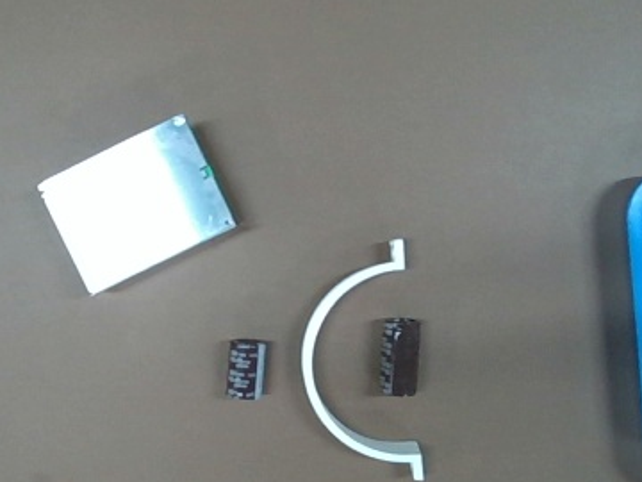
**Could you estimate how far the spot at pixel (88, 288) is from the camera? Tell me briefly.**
Looks like 22.6 inches.

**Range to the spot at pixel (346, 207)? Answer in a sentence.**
The depth is 23.2 inches.

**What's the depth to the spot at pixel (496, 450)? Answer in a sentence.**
The depth is 23.6 inches.

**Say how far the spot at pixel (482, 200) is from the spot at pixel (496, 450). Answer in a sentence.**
I get 8.4 inches.

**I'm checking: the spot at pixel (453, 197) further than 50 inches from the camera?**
nope

